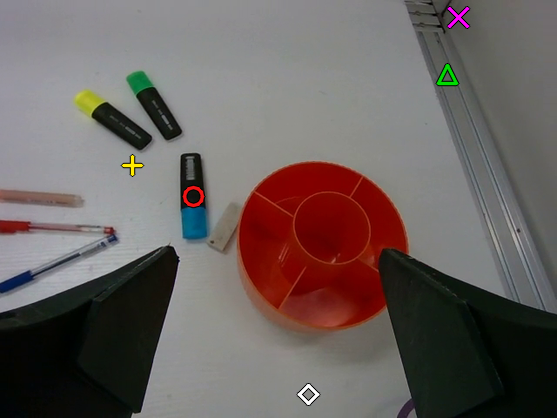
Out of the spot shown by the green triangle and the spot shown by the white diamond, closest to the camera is the spot shown by the white diamond.
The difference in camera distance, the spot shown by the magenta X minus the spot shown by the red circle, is two hundred thirty-one millimetres.
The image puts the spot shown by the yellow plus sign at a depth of three hundred ninety-eight millimetres.
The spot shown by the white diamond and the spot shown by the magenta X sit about six hundred sixty millimetres from each other.
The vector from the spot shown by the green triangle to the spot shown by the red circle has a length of four hundred fifty-five millimetres.
